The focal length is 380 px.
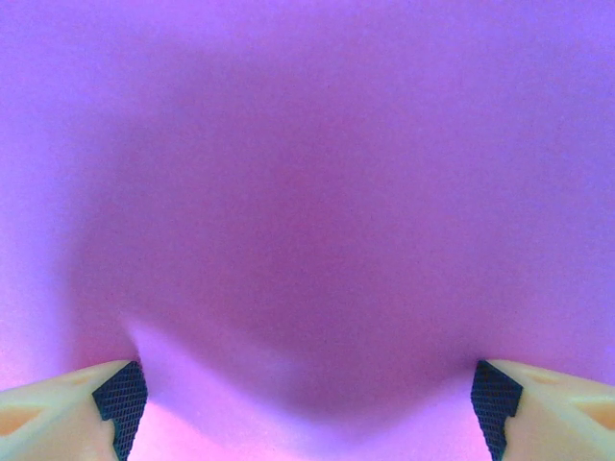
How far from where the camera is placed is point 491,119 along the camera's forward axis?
0.072m

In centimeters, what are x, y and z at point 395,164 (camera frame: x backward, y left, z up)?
(-7.4, -1.7, 1.4)

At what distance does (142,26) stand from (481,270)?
0.082m

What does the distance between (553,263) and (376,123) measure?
0.163 feet

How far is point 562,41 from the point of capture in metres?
0.067

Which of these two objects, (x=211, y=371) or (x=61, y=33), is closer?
(x=61, y=33)

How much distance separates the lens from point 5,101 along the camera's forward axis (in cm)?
7.1

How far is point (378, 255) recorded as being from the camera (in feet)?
0.265

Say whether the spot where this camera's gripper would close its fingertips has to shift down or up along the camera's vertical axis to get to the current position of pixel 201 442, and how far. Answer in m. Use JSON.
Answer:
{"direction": "down", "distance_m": 0.019}

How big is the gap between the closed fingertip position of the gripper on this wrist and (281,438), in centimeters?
2.0

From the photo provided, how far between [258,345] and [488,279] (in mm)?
54

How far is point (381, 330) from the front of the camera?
0.285 ft

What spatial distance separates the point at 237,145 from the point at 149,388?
6.4 cm

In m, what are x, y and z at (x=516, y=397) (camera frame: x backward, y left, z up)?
(-0.075, -0.042, -0.033)

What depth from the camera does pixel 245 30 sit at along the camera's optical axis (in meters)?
0.067

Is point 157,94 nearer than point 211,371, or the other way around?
point 157,94

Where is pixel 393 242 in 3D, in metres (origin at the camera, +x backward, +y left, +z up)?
(-0.080, -0.018, -0.002)

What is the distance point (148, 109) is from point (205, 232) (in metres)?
0.026

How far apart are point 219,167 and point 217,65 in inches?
0.73

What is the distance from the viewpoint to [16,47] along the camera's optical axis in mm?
68

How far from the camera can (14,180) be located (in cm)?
7.6

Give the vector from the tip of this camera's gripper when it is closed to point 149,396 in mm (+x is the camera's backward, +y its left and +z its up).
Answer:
(0, 40, -5)

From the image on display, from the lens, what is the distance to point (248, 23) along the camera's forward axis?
0.218ft

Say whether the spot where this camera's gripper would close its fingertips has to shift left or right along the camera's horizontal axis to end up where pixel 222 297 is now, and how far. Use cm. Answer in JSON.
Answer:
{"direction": "left", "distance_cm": 2.0}
